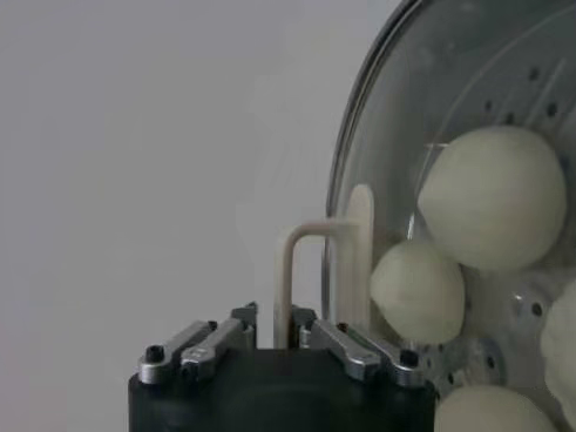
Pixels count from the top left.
In this image, the depth of the spot at (73, 290) is roughly 496 mm.
From where the picture was taken, the spot at (119, 377) is about 504 mm away.
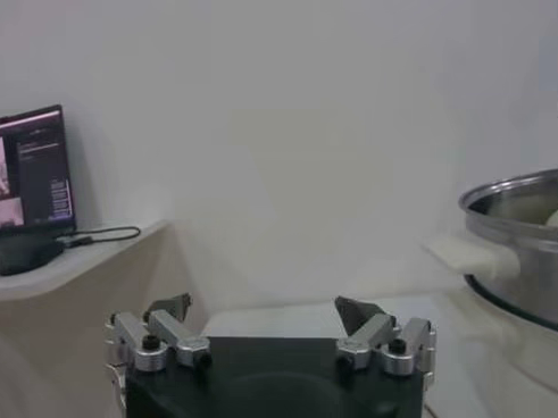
In this image, the depth of the spot at (375, 287) is roughly 697 mm.
From where the picture was taken, the spot at (281, 44) is about 658 mm away.
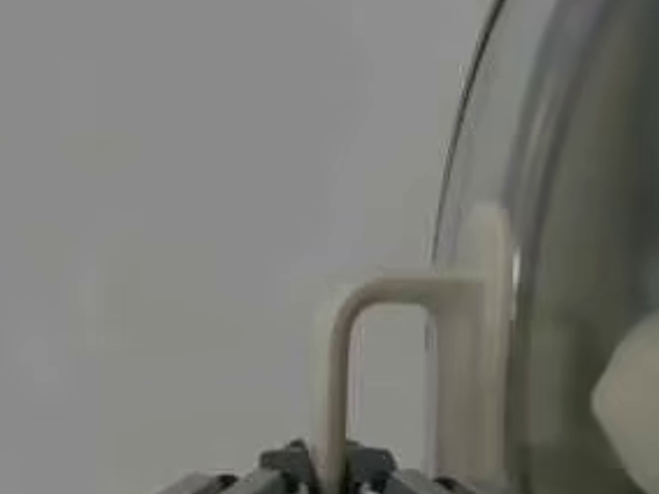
In this image, the depth of the spot at (307, 5) is roughly 480 mm.
From where the picture was taken, the spot at (293, 249) is about 499 mm away.
